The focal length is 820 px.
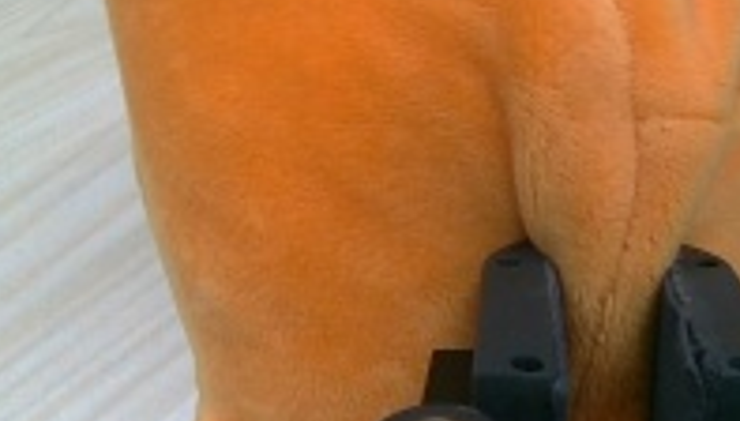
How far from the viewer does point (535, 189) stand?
9.0cm

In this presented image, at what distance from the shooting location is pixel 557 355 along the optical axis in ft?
0.243

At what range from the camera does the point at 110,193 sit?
227 millimetres

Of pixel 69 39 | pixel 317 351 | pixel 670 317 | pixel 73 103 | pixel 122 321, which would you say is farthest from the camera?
pixel 69 39

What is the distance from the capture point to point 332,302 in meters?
0.101

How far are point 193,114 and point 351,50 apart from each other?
2.1cm

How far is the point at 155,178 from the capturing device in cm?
10.7

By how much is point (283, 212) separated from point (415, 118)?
1.9cm

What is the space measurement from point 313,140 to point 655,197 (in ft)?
0.129

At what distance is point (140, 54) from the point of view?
4.11 inches

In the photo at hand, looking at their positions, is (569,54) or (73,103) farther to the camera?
(73,103)

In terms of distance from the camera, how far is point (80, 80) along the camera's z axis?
261 mm

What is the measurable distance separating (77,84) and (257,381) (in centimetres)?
17.8

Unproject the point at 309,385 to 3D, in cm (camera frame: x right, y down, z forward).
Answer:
(-0.7, 2.2, 10.4)

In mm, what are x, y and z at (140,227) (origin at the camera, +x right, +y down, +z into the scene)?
(-55, 5, 217)

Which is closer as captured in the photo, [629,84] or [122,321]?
[629,84]

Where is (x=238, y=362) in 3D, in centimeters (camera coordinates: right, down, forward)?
(-1.6, 1.9, 10.8)

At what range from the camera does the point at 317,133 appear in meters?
0.097

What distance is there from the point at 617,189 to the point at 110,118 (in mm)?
190

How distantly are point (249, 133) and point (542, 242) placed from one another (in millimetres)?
36

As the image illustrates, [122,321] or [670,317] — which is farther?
[122,321]

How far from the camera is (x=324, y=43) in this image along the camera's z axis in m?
0.095

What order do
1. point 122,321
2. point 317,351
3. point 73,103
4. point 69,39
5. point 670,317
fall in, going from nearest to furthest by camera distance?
point 670,317 < point 317,351 < point 122,321 < point 73,103 < point 69,39
